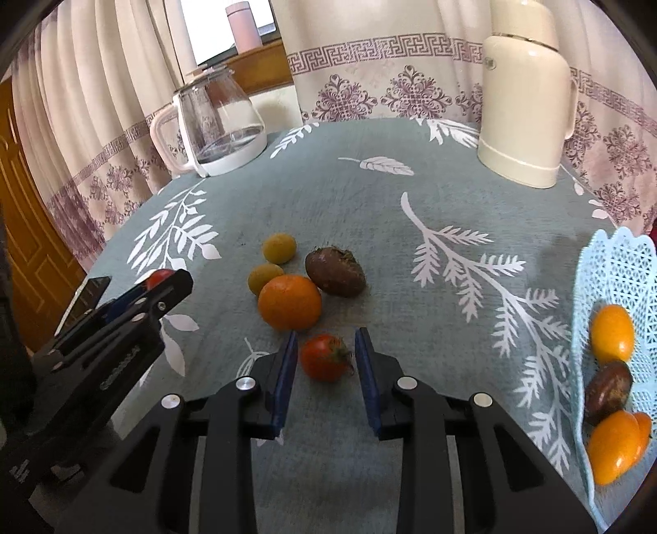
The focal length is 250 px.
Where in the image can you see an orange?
(290,302)

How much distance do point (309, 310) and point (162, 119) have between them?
405 mm

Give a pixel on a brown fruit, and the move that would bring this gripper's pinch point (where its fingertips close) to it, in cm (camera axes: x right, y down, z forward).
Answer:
(335, 273), offset (0.5, -3.4, 3.0)

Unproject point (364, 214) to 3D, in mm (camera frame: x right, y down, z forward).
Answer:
(36, -52, 230)

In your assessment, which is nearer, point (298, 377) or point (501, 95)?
point (298, 377)

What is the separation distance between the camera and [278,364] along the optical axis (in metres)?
0.089

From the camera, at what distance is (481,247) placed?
0.175m

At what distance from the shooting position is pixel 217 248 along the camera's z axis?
0.248 metres

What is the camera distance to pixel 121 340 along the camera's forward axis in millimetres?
71

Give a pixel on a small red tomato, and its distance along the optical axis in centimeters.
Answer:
(323, 360), 11.9 centimeters

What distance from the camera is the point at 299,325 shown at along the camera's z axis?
0.153 metres

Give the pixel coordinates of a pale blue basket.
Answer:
(608, 255)

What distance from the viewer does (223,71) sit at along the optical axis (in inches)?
11.84

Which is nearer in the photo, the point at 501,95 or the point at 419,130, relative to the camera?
the point at 501,95

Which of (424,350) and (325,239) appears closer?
(424,350)

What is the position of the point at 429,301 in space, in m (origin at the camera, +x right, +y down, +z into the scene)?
(0.068, 0.020, 0.157)

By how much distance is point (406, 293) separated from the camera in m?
0.165

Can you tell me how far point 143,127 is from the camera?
0.533 metres

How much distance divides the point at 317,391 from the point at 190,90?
457 mm

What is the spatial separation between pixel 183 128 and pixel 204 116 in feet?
0.139

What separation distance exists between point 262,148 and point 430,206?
0.342m
